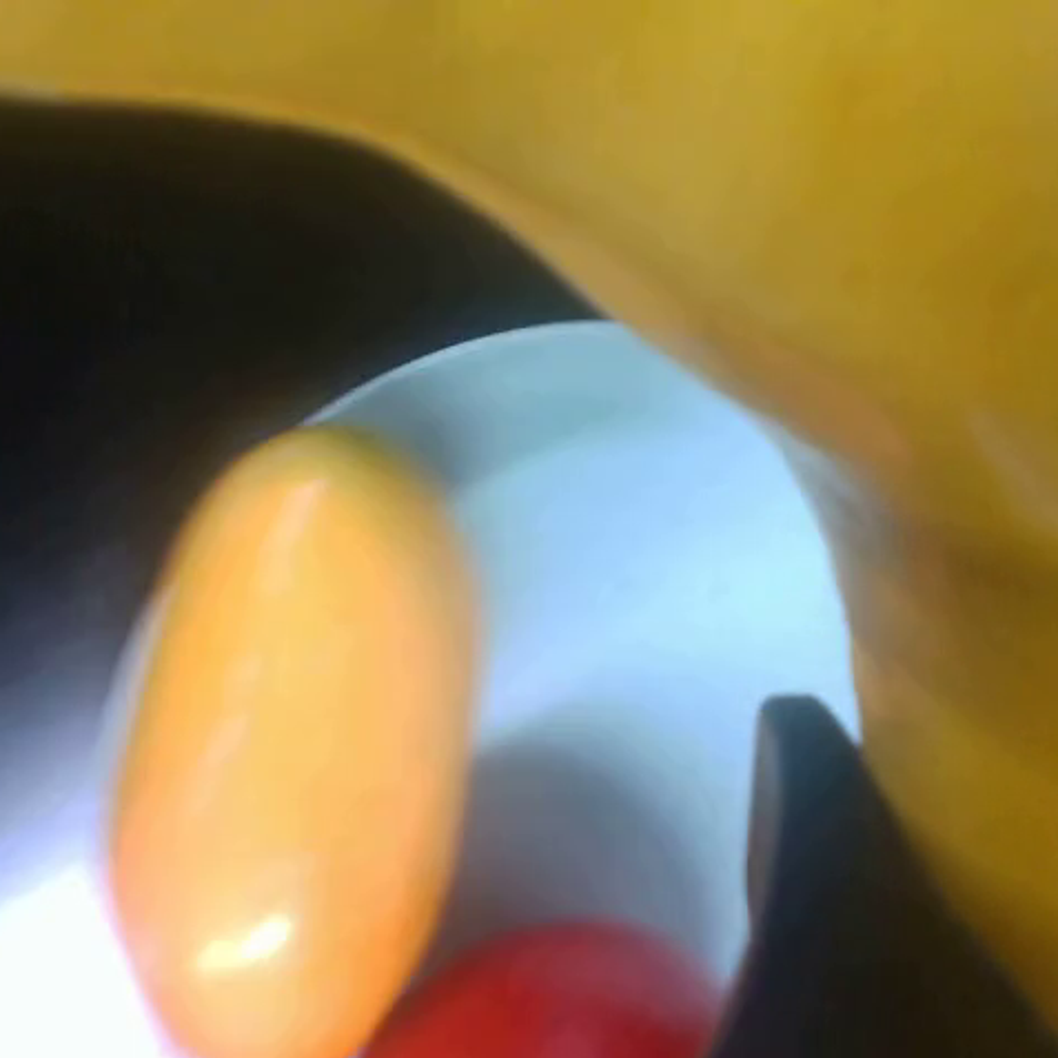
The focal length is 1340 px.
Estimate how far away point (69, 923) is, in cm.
25.7
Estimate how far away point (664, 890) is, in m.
0.28
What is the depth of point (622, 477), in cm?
26.5
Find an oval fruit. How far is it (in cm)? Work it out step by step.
Location: (285, 733)
Opposite edges: (128, 727), (465, 780)
Size in pixels = sqrt((465 - 128)^2 + (780 - 727)^2) = 341 px
True size: about 5.7 cm
Distance from the camera = focal length * true size / size in pixels = 1340 * 5.7 / 341 = 22.4 cm
